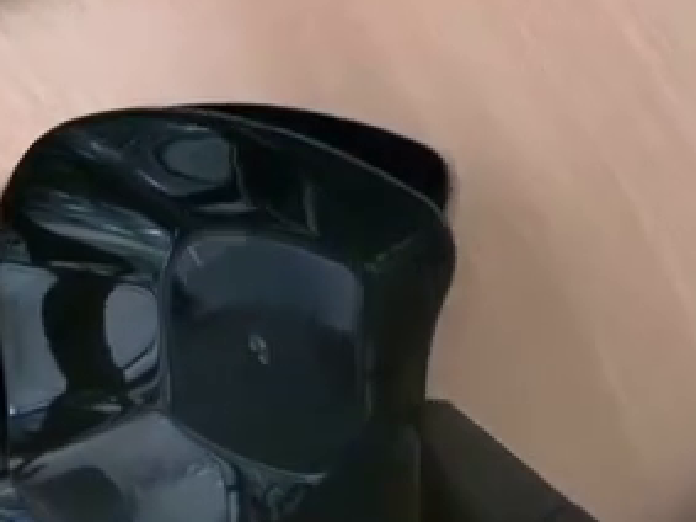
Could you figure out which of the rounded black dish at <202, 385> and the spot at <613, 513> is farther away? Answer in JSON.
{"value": "spot at <613, 513>"}
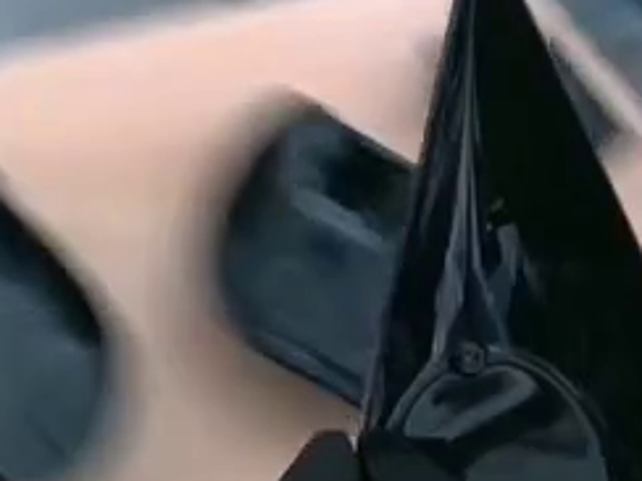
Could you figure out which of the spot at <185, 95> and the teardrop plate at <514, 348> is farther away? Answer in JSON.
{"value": "spot at <185, 95>"}
